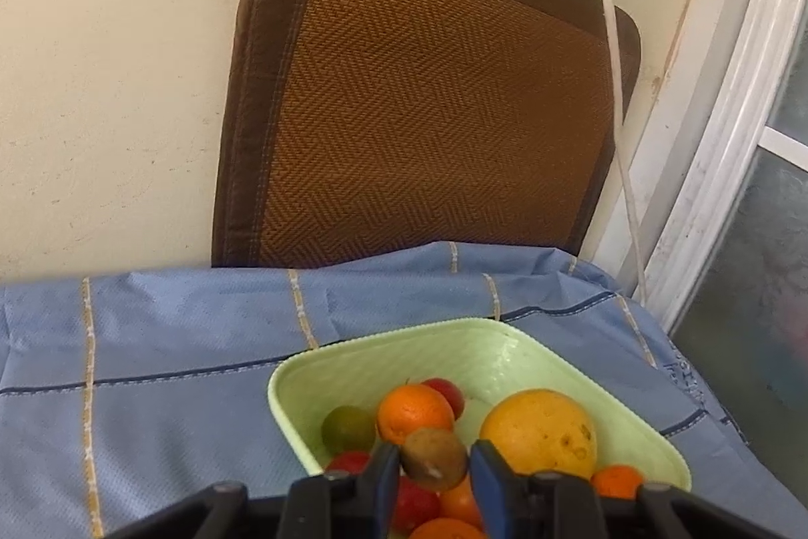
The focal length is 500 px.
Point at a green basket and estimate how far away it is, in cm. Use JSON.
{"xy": [488, 358], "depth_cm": 32.1}
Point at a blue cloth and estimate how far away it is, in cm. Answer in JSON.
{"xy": [228, 334], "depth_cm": 32.4}
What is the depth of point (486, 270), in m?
0.460
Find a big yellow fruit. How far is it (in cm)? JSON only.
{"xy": [539, 431], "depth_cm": 23.2}
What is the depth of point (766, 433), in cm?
44.6
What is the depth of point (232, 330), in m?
0.326
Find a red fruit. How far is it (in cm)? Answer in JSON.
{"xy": [417, 506], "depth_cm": 21.5}
